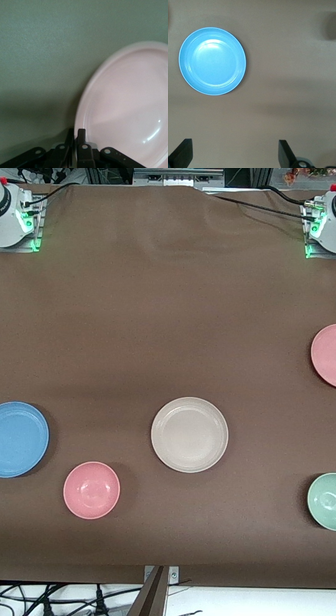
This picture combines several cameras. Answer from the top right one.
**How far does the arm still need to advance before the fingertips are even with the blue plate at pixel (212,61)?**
29.9 centimeters

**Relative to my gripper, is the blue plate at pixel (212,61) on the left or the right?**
Left

